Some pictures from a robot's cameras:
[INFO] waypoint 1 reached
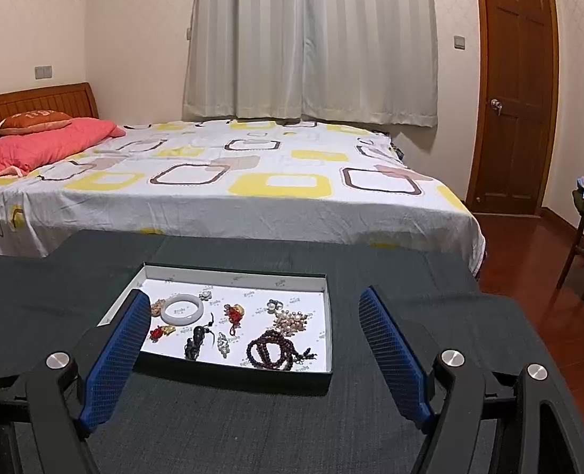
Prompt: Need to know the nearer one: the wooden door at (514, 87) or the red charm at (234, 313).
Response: red charm

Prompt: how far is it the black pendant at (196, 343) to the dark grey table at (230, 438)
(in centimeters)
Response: 15.4

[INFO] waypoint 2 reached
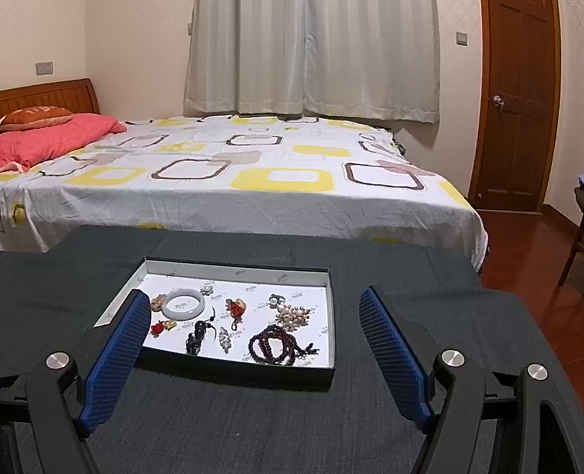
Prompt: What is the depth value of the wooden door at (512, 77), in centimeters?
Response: 174.1

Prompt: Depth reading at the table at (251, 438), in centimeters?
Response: 29.8

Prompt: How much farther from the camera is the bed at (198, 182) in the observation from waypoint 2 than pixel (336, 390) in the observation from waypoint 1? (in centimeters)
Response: 45.4

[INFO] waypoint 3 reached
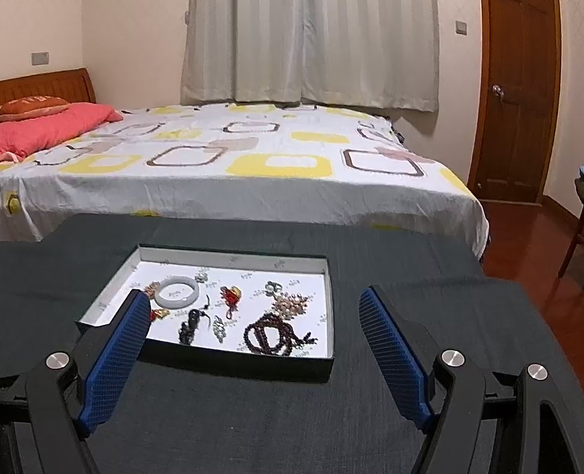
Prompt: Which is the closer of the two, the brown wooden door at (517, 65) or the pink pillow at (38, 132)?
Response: pink pillow

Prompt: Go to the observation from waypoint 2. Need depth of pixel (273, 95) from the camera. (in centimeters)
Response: 191.7

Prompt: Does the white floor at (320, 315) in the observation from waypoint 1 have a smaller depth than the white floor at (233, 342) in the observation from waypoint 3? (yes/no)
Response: No

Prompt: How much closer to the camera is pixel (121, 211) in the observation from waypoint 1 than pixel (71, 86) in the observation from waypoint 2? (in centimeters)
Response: 96.2

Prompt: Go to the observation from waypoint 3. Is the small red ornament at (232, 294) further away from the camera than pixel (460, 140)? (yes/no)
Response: No

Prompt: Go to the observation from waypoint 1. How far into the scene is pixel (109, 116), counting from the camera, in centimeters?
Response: 207.6

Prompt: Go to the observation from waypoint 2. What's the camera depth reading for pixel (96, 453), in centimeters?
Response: 24.2

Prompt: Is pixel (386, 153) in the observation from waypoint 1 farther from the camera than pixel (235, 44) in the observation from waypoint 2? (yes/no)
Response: No

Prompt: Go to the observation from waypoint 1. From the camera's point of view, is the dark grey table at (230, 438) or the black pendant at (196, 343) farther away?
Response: black pendant

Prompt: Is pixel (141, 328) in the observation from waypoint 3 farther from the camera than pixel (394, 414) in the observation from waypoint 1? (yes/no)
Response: No

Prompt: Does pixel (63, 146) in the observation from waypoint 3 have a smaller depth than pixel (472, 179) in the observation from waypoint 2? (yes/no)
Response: Yes

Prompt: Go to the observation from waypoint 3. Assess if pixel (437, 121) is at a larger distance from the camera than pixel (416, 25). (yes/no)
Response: Yes

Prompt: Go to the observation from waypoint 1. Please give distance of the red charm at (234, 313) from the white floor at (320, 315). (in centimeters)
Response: 13.2

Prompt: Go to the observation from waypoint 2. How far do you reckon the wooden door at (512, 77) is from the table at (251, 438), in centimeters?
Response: 256.3

